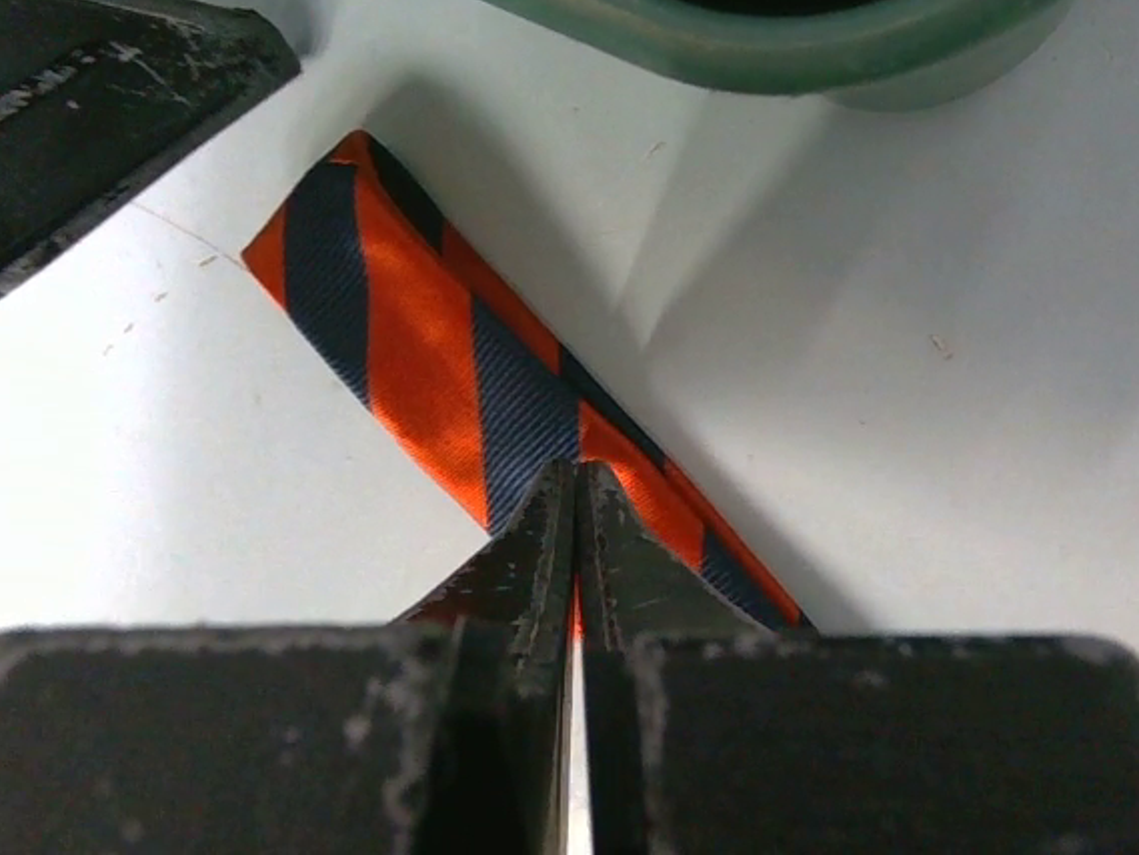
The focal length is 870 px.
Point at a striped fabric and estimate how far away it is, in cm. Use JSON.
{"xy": [461, 373], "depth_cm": 15.6}
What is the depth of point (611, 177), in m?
0.16
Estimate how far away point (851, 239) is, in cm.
14.1
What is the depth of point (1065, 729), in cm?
3.2
